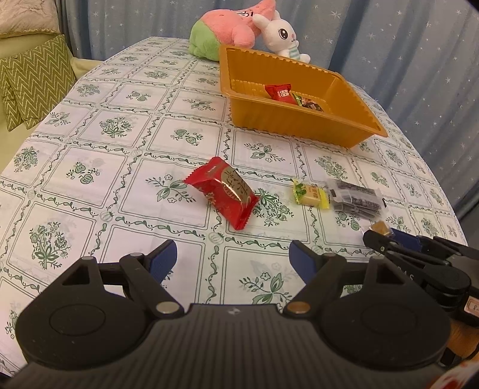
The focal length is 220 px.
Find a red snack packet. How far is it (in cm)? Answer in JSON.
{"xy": [220, 182], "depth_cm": 18.8}
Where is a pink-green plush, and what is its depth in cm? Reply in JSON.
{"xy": [220, 26], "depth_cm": 39.8}
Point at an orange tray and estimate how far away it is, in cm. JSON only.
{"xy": [346, 122], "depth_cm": 27.3}
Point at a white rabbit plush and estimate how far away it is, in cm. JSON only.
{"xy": [278, 34], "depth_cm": 43.3}
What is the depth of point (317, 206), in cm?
24.1
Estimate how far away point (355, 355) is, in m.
0.04
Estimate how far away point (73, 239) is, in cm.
15.7
